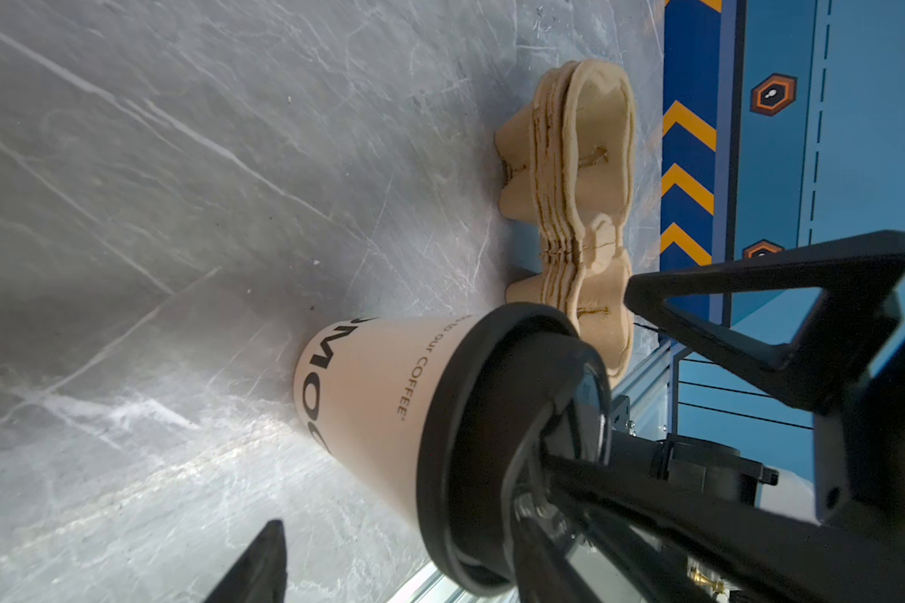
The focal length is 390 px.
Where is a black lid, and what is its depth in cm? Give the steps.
Pixel: (522, 390)
Opposite edges: (426, 549), (575, 333)
Span in pixels = √((575 − 426)² + (549 − 333)²) = 262 px
Actual span ≈ 7.4 cm
Depth = focal length × actual span / span in pixels = 390 × 7.4 / 262 = 11.0 cm
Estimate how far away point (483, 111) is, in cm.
27.3
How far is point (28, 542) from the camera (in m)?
0.130
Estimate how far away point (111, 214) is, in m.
0.138
